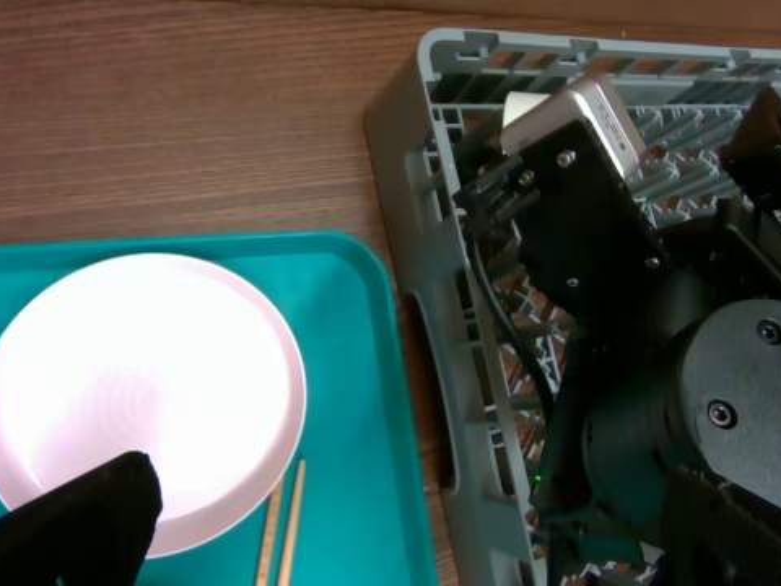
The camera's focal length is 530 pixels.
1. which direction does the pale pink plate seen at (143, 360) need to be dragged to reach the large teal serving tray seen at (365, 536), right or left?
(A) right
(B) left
A
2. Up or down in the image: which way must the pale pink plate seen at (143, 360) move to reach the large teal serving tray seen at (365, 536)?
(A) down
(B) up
A
